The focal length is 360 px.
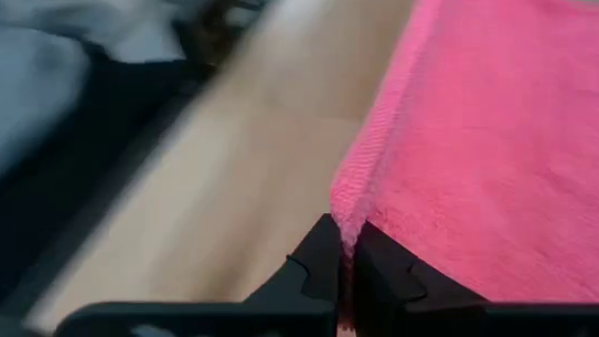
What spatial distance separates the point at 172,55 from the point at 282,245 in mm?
166

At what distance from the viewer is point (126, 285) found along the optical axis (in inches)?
7.09

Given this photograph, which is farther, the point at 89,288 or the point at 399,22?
the point at 399,22

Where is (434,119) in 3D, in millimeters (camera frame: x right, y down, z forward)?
(75, -27, 198)

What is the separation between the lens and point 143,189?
0.707ft

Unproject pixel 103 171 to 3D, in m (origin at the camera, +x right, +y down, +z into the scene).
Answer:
(-0.125, 0.002, 0.228)

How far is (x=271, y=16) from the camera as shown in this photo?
31.4 centimetres

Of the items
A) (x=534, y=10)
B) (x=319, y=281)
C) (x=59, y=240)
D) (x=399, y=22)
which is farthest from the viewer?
(x=399, y=22)

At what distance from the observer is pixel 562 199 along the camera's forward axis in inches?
6.63

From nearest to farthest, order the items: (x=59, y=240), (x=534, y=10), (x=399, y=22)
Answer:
(x=59, y=240), (x=534, y=10), (x=399, y=22)

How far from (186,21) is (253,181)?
0.12 metres

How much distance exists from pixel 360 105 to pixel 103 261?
174 mm

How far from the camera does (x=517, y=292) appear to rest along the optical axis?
0.15 metres

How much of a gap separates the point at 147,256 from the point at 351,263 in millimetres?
138

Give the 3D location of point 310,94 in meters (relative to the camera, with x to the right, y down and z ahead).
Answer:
(0.008, -0.051, 0.245)

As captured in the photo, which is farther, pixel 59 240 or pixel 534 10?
pixel 534 10

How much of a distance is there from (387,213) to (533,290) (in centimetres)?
6.6

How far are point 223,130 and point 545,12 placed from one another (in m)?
0.23

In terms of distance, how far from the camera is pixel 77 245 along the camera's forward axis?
198 millimetres

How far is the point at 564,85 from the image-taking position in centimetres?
20.5

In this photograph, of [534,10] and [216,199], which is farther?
[534,10]

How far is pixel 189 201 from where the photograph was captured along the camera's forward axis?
20.5cm

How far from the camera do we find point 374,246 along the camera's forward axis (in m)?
0.08
